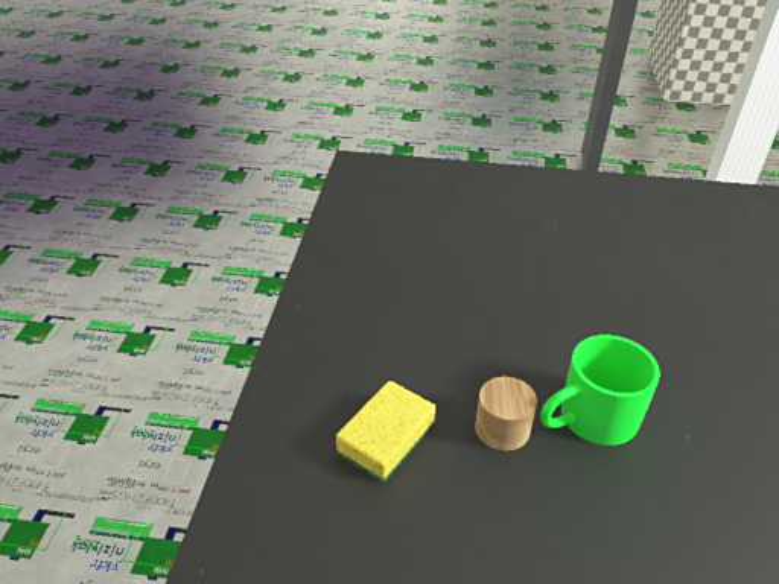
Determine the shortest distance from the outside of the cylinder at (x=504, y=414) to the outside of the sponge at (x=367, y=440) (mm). about 43 mm
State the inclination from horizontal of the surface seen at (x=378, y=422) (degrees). about 0 degrees
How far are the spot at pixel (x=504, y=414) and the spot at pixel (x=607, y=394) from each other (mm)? about 99 mm
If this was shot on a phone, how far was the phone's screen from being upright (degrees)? about 40 degrees
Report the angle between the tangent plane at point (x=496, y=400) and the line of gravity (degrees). about 90 degrees
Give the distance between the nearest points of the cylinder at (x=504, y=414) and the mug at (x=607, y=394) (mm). about 6 mm
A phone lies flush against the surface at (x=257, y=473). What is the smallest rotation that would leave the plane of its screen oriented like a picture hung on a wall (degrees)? about 90 degrees
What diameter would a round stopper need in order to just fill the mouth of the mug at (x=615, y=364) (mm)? about 75 mm
